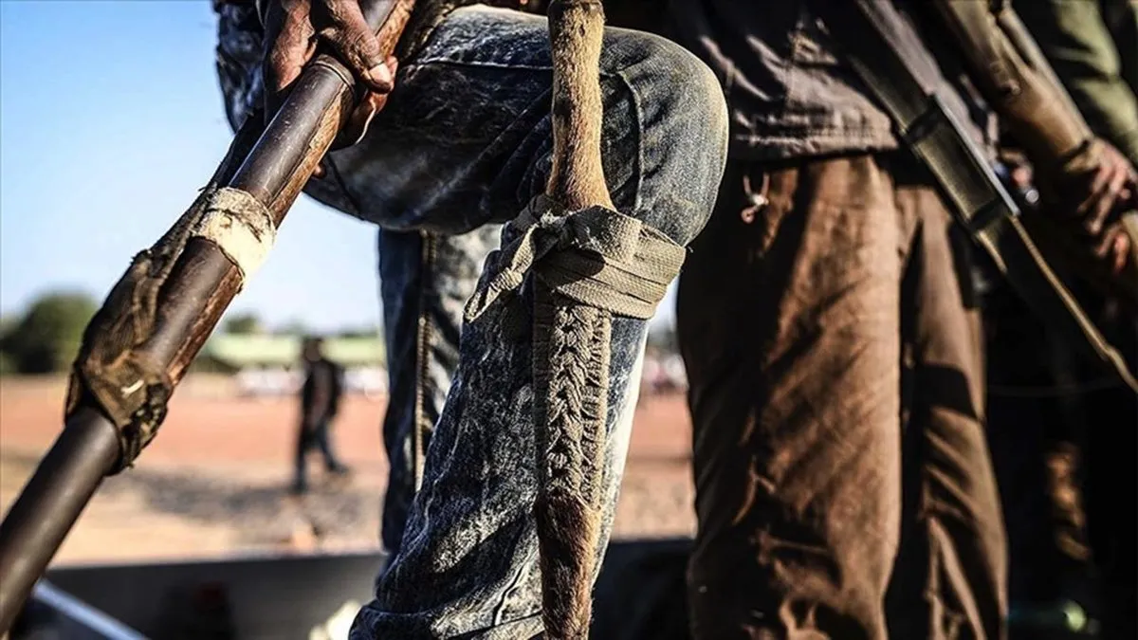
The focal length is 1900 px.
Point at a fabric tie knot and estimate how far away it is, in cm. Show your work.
Pixel: (581, 260)
Endpoints: (490, 258), (682, 262)
Apparent size = sqrt((682 - 490)^2 + (262 - 258)^2) = 192 px
Real size ≈ 14.3 cm
Distance from the camera = focal length * real size / apparent size = 1900 * 14.3 / 192 = 141.5 cm
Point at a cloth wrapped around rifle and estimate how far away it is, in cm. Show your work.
Pixel: (137, 316)
Endpoints: (112, 473), (234, 191)
Apparent size = sqrt((234 - 112)^2 + (473 - 191)^2) = 307 px
Real size ≈ 20.6 cm
Distance from the camera = focal length * real size / apparent size = 1900 * 20.6 / 307 = 127.5 cm
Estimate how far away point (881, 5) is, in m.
1.999
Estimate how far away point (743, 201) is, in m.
2.018
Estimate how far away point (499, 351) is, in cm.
148.9
